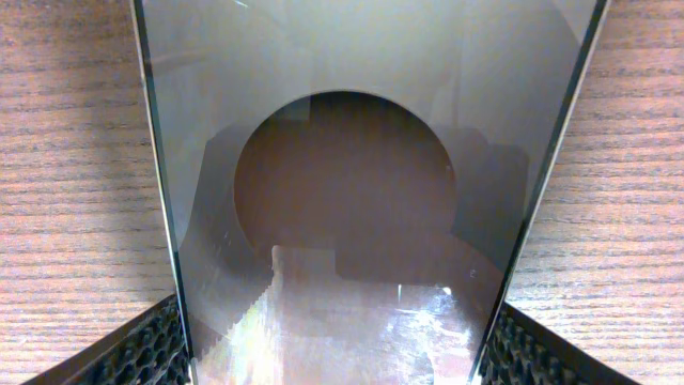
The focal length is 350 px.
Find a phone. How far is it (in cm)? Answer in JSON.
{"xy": [359, 118], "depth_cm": 7.0}
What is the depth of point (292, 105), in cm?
6.9
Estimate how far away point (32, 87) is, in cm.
7.1
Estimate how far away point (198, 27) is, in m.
0.064
